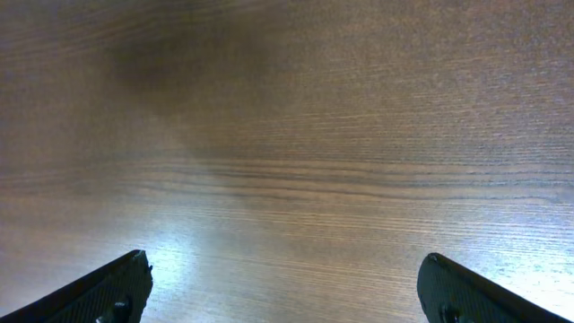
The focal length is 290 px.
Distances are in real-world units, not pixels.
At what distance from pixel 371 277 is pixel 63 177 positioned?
402mm

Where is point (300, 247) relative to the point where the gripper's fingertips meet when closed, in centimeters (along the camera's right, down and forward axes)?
(1.5, 4.7, 18.1)

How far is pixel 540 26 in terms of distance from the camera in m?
0.196

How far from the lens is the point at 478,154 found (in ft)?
0.710

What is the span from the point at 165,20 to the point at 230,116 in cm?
12.5

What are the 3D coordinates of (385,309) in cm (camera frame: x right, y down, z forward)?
(8.9, 13.2, 25.4)

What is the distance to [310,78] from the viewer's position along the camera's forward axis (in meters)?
0.255

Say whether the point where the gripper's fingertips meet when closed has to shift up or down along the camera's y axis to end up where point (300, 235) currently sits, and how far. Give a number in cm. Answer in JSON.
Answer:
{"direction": "down", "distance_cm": 3.6}

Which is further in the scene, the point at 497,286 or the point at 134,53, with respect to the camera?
the point at 134,53

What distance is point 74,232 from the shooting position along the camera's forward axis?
38.9 cm

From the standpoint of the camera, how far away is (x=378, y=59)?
0.767ft

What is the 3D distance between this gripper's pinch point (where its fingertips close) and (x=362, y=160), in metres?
0.169

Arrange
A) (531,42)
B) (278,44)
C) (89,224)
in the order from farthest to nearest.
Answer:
(89,224)
(278,44)
(531,42)

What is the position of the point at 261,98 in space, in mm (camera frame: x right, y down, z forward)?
(-21, -58, 273)

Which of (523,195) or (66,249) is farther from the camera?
(66,249)

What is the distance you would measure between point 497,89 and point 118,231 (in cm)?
41.5

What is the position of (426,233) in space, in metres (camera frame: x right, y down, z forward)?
(0.116, 0.060, 0.235)

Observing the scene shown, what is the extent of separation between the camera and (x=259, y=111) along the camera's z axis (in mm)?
275

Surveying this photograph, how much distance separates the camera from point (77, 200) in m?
0.380

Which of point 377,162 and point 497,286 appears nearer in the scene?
point 497,286

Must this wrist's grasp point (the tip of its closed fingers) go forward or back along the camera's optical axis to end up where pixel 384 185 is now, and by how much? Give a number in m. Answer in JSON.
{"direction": "forward", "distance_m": 0.148}

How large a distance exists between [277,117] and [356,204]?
10.5 centimetres

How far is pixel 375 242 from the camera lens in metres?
0.251

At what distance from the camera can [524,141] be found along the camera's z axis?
8.10 inches

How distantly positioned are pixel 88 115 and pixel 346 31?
320 mm

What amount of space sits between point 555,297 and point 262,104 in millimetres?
273

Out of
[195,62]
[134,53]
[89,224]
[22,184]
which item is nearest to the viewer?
[195,62]
